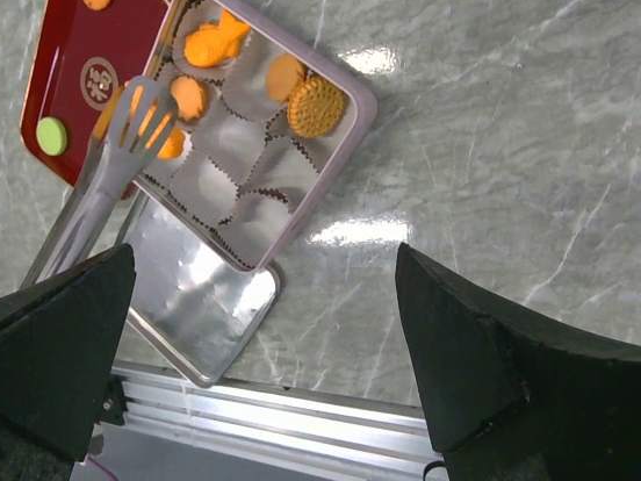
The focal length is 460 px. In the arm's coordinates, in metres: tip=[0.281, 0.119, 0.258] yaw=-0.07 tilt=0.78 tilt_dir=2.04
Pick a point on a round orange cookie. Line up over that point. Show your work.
Round orange cookie: at (317, 102)
Going straight down, the gripper lands at: (417, 161)
Offset right in the picture ~ -0.070 m
Offset up in the picture ~ 0.045 m
Picture right, in the arm's axes = (cos(yaw), sin(yaw)) = (cos(-0.07), sin(-0.07)) = (0.998, -0.070)
Picture up, in the arm's axes = (-sin(yaw), cos(yaw)) = (0.070, 0.998)
Move = offset right * picture right + offset up * picture up = -0.070 * (0.998, -0.070) + 0.045 * (0.070, 0.998) = (-0.067, 0.050) m
New position = tip + move = (0.281, 0.119) + (-0.067, 0.050) = (0.214, 0.169) m
Length of the move = sqrt((-0.067)**2 + 0.050**2) = 0.084 m
Lined up to begin with (within 0.02 m)? 0.084 >= 0.02, so no
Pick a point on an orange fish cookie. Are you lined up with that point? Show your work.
Orange fish cookie: at (208, 45)
Going straight down, the gripper lands at: (417, 161)
Offset right in the picture ~ -0.177 m
Offset up in the picture ~ 0.093 m
Picture right, in the arm's axes = (cos(yaw), sin(yaw)) = (cos(-0.07), sin(-0.07)) = (0.998, -0.070)
Picture up, in the arm's axes = (-sin(yaw), cos(yaw)) = (0.070, 0.998)
Move = offset right * picture right + offset up * picture up = -0.177 * (0.998, -0.070) + 0.093 * (0.070, 0.998) = (-0.170, 0.105) m
New position = tip + move = (0.281, 0.119) + (-0.170, 0.105) = (0.111, 0.224) m
Length of the move = sqrt((-0.170)**2 + 0.105**2) = 0.200 m
Lined up (within 0.02 m)? 0.200 >= 0.02, so no
